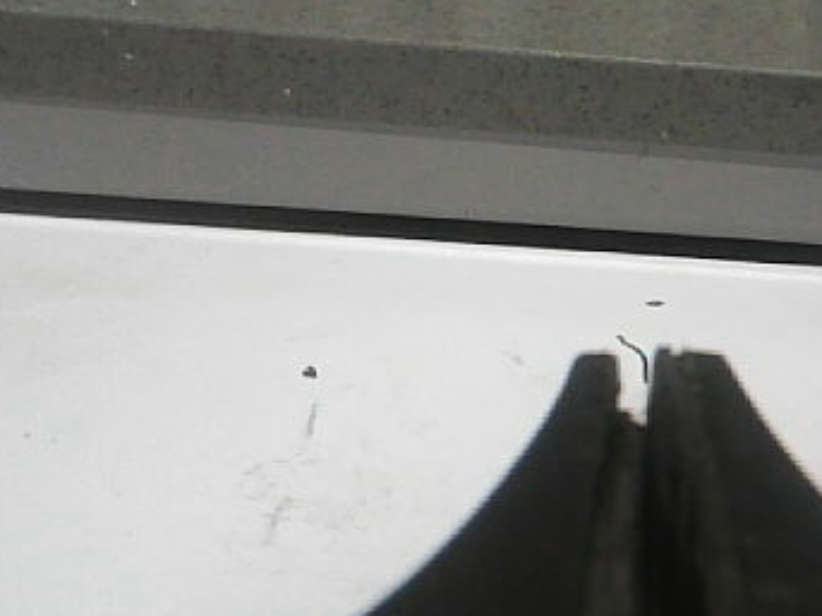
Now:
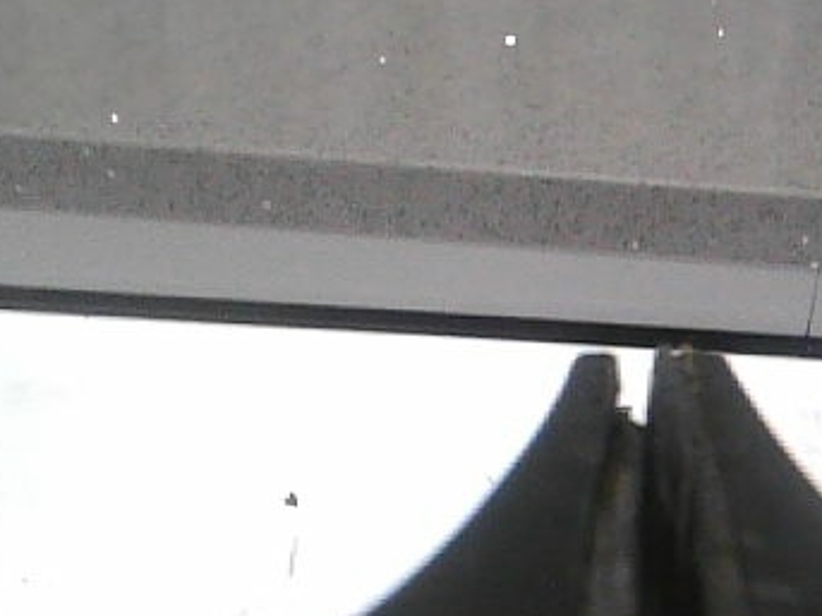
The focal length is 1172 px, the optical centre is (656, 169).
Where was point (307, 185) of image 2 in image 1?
[329, 69]
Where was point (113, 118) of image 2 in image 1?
[132, 3]
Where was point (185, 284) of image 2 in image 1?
[200, 182]
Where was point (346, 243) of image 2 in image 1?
[367, 135]
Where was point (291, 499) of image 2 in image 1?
[309, 372]
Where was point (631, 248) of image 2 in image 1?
[661, 139]
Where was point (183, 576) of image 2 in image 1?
[194, 431]
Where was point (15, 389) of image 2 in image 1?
[21, 272]
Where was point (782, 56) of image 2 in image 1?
out of view
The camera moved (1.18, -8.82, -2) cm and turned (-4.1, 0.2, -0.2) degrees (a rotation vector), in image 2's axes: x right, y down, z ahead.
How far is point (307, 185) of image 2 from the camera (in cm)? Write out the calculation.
Match in image 1: (329, 69)
Lens distortion: small
Without the rotation = (329, 69) rotated by (4.1, -0.2, 0.2) degrees = (322, -17)
Disparity in y = -17 - 185 = -202 px
Pixels from centre = -17 - 169 = -186 px
Depth = (focal length × move down - pixels from centre × move ahead) / disparity = (1172 × (-8.82) - (-186) × (-2)) / (-202) = (-10337.04 - 372) / (-202) = -10709.04 / (-202) = 53.0 cm
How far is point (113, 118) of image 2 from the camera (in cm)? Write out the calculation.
Match in image 1: (132, 3)
Lens distortion: small
Without the rotation = (132, 3) rotated by (4.1, -0.2, 0.2) degrees = (121, -86)
Disparity in y = -86 - 118 = -204 px
Pixels from centre = -86 - 169 = -255 px
Depth = (focal length × move down - pixels from centre × move ahead) / disparity = (1172 × (-8.82) - (-255) × (-2)) / (-204) = (-10337.04 - 510) / (-204) = -10847.04 / (-204) = 53.2 cm
